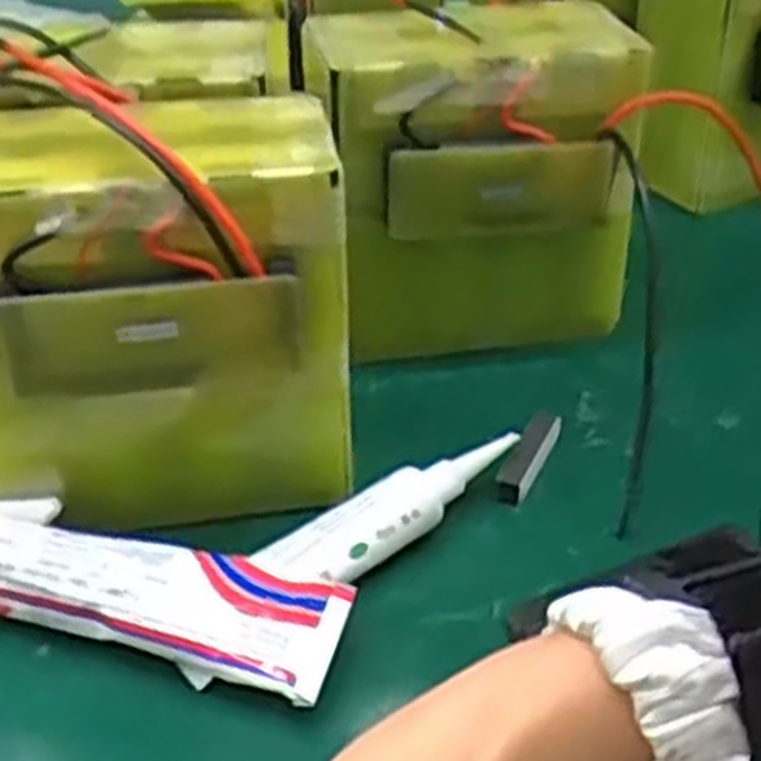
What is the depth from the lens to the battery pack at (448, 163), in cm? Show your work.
Edge pixels: (466, 2), (466, 353)
Physical span across the line of sight ≈ 16.4 cm
Span in pixels = 353 - 2 = 351 px
Focal length ≈ 1140 px
Distance = focal length × physical span / span in pixels = 1140 × 16.4 / 351 = 53.3 cm
